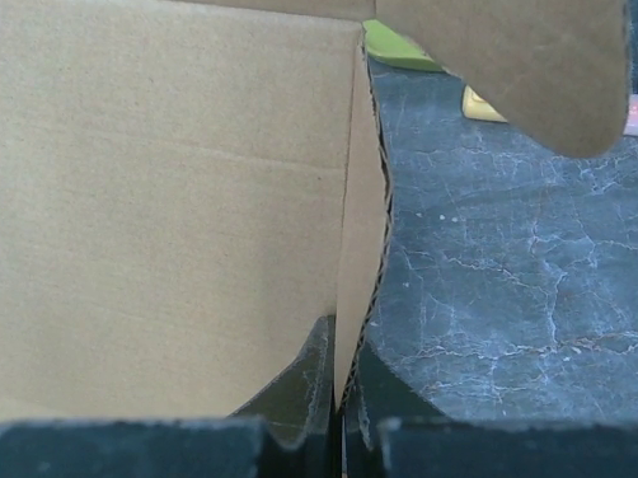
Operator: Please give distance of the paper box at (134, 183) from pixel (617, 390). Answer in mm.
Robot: 248
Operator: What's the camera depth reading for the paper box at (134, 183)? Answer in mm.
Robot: 149
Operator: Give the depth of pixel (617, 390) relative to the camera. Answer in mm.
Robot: 244
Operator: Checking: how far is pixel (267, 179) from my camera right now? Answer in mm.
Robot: 137
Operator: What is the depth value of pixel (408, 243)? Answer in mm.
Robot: 286
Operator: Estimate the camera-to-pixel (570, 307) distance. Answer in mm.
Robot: 260
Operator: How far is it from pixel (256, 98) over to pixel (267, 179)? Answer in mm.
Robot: 21
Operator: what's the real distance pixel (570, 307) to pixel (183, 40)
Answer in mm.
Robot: 232
